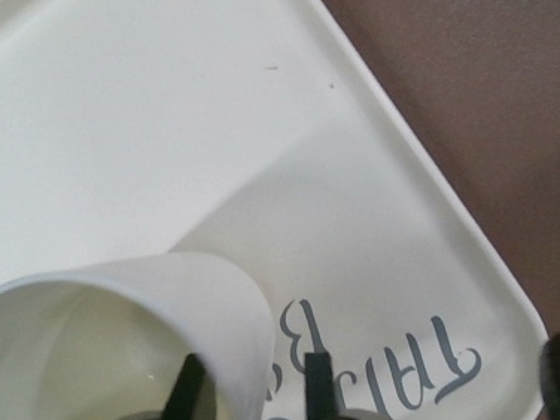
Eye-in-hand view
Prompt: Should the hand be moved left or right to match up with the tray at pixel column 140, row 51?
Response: left

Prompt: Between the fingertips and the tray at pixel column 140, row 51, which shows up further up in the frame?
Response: The tray at pixel column 140, row 51.

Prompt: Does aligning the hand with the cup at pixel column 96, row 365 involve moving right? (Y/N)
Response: N.

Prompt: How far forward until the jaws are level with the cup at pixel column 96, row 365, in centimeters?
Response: 2.2

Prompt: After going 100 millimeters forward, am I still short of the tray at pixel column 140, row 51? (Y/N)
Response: N.

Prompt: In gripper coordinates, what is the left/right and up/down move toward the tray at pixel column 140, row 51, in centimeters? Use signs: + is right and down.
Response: -4.3, -9.8

